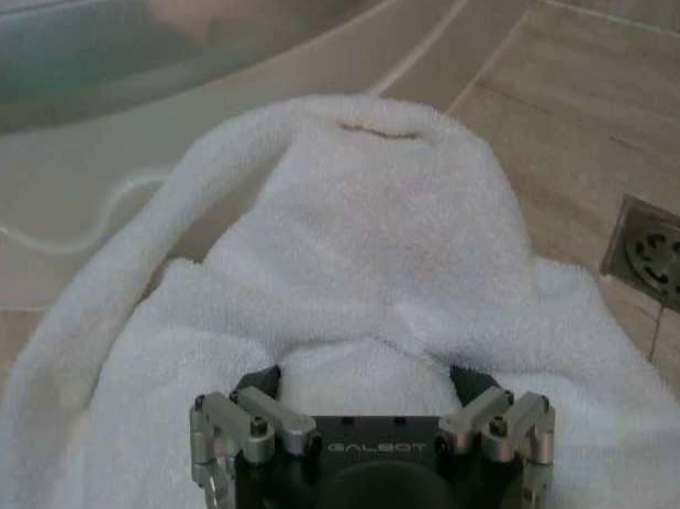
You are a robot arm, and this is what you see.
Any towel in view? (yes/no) Yes.
